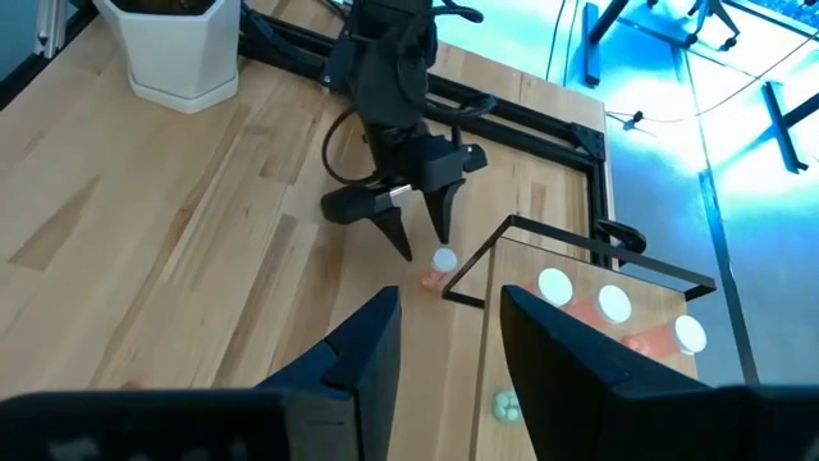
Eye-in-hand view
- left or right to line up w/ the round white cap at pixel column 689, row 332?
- right
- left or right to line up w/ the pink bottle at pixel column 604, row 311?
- right
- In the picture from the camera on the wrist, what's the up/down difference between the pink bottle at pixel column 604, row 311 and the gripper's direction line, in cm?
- down by 9.9 cm
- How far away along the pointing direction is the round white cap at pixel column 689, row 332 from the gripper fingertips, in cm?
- approx. 16.0 cm
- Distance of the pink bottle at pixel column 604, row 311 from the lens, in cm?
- approx. 28.9 cm
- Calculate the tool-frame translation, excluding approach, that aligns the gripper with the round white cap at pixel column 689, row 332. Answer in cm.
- right by 18.7 cm, down by 11.9 cm
